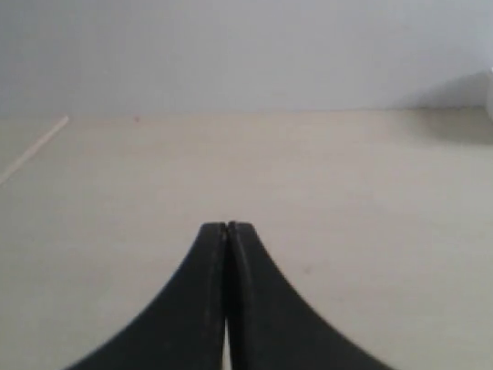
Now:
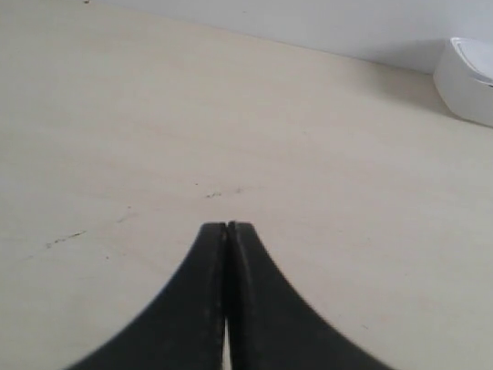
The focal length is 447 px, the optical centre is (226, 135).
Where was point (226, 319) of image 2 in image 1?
on the gripper
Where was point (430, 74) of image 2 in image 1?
[482, 107]
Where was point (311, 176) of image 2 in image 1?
[381, 241]
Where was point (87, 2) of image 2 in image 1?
[137, 119]
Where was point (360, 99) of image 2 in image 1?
[414, 150]
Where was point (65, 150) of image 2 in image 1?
[139, 264]
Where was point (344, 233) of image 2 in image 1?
[431, 297]
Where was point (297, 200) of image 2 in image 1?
[372, 270]
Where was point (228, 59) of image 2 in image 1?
[274, 140]
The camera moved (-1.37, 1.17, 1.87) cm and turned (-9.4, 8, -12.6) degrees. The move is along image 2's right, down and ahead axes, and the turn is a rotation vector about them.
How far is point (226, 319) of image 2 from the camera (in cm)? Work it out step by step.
Match in image 1: it moves with the camera, so can't triangulate
Depth by eye ~ 10.2 cm
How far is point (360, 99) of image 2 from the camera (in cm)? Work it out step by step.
Match in image 1: (414, 150)
Lens distortion: small
Without the rotation = (414, 150) rotated by (9.4, -8, 12.6) degrees = (345, 110)
Shift in x = 345 - 360 = -15 px
Pixels from centre = 345 - 226 = 119 px
Depth = (focal length * move right - pixels from centre * move ahead) / shift = (447 * (-1.37) - 119 * 1.87) / (-15) = (-612.39 - 222.53) / (-15) = -834.92 / (-15) = 55.7 cm
